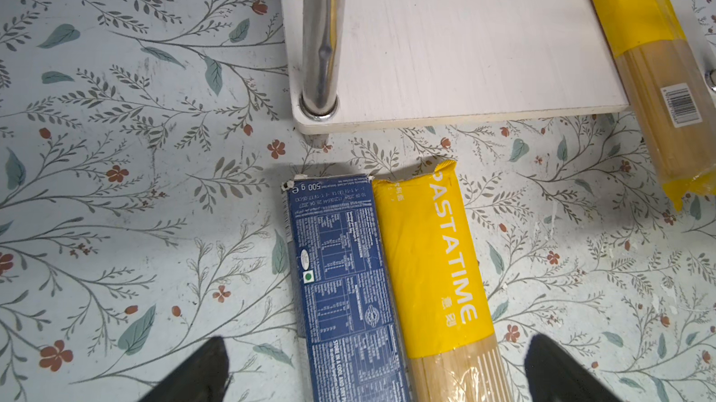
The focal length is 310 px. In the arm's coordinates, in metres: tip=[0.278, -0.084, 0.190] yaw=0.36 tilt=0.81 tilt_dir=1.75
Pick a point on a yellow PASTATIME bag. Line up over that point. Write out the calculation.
Yellow PASTATIME bag: at (432, 264)
Going straight down, the gripper lands at: (336, 316)
Offset right in the image ≈ 0.082 m
Offset up in the image ≈ 0.037 m
Image right, in the arm's axes = (cos(yaw), sin(yaw)) = (cos(0.36), sin(0.36)) = (0.936, 0.352)
Image up, in the arm's axes = (-sin(yaw), cos(yaw)) = (-0.352, 0.936)
Move = offset right × image right + offset up × image up = 0.082 × (0.936, 0.352) + 0.037 × (-0.352, 0.936) = (0.064, 0.063) m
New position = tip + move = (0.278, -0.084) + (0.064, 0.063) = (0.342, -0.021) m
Length of the move = √(0.064² + 0.063²) = 0.090 m
Lined up already (within 0.02 m)? 0.090 ≥ 0.02, so no
